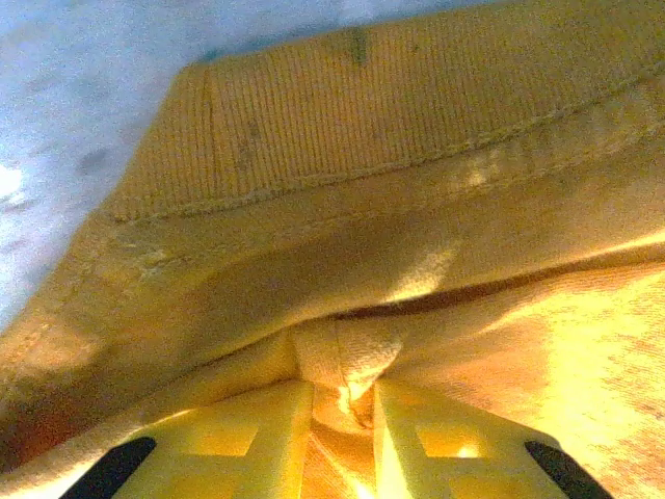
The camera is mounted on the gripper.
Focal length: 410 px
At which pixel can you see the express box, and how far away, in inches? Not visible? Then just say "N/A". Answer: N/A
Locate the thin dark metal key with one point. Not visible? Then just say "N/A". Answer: N/A
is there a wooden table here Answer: no
Give a pixel on an orange t-shirt, and its distance along the optical axis in inches. Not visible? Then just say "N/A". Answer: (348,348), 3 inches
